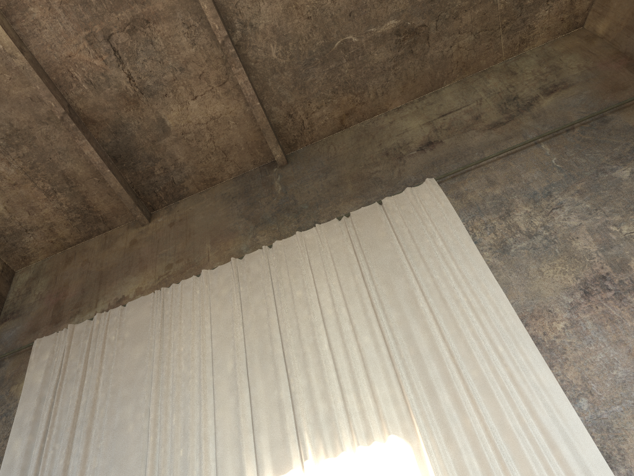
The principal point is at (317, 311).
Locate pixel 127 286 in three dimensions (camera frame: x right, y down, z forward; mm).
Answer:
(-3606, -475, 10340)

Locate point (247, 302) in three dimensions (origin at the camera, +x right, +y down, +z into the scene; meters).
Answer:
(-1.09, -0.15, 8.56)

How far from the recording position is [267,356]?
7712mm

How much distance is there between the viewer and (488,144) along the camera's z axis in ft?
30.4

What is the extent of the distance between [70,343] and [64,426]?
1772mm

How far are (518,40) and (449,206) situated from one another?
4.58 metres

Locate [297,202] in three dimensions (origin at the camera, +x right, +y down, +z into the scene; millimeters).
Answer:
(-363, -2021, 10130)

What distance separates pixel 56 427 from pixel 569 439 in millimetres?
7113

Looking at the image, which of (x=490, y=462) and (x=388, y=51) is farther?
(x=388, y=51)

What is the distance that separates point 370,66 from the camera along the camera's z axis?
10378mm

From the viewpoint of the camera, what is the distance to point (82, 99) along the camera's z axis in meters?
9.92

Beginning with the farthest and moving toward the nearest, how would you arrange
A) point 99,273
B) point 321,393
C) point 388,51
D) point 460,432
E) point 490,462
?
point 99,273 → point 388,51 → point 321,393 → point 460,432 → point 490,462

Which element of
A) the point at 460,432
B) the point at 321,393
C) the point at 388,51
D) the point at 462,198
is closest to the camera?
the point at 460,432

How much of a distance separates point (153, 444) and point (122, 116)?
6347 millimetres

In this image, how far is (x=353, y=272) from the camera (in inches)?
322

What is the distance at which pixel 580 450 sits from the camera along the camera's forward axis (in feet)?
17.8

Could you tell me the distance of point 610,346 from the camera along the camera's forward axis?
619cm

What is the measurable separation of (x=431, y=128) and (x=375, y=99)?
1.46m

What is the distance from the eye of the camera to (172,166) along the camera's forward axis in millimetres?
11129

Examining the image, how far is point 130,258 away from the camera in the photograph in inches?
431

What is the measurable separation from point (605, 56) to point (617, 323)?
19.7ft

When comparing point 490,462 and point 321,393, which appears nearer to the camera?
point 490,462

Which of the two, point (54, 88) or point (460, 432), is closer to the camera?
point (460, 432)
